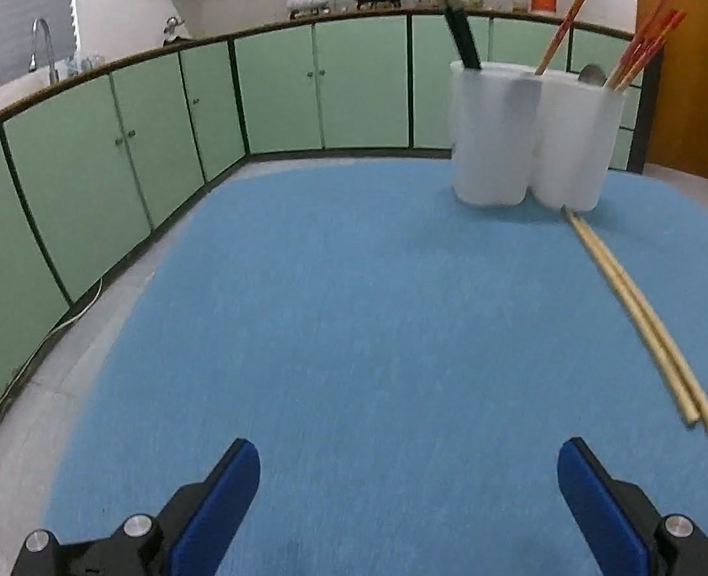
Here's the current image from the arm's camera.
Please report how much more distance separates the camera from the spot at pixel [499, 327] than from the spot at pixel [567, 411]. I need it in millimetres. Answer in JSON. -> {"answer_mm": 52}
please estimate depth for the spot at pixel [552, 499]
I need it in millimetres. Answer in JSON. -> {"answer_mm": 129}
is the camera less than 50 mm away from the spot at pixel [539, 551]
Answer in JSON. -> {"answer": false}
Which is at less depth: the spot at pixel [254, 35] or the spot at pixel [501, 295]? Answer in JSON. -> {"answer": "spot at pixel [501, 295]"}
